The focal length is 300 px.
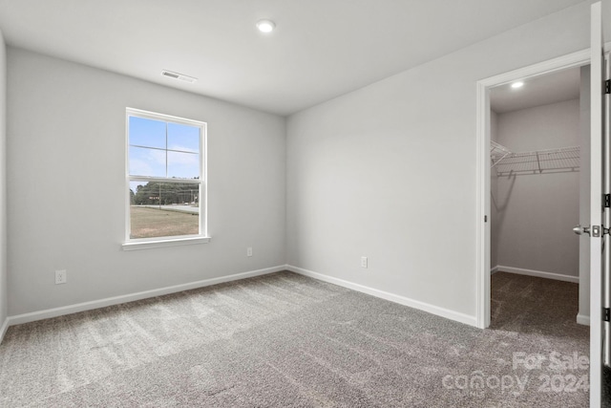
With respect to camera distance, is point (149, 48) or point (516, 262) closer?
point (149, 48)

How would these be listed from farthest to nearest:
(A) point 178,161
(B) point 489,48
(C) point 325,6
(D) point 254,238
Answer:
(D) point 254,238
(A) point 178,161
(B) point 489,48
(C) point 325,6

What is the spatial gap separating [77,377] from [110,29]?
8.24 feet

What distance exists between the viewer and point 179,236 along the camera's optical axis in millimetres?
3736

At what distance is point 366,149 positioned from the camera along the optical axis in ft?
11.6

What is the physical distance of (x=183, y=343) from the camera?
2.33 metres

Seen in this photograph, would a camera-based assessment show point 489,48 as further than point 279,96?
No

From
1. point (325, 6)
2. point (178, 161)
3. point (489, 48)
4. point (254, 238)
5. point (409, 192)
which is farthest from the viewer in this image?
point (254, 238)

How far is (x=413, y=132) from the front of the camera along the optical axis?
307 centimetres

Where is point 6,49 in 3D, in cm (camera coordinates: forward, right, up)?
(261, -260, 134)

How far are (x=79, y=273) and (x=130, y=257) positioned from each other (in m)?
0.46

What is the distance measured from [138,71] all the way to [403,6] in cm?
261

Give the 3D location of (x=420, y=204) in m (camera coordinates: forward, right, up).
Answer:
(3.02, 1.16, 0.00)

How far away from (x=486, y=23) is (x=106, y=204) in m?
3.81

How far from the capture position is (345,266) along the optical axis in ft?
12.6

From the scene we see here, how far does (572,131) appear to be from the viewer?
4.08 meters

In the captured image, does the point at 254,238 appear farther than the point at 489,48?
Yes

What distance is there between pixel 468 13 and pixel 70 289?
4.19m

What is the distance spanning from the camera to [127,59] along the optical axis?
9.39ft

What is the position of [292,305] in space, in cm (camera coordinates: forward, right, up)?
(317, -14, -107)

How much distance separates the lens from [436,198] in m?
2.89

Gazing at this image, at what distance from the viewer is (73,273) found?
2.94 metres

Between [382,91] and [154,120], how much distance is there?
8.77ft
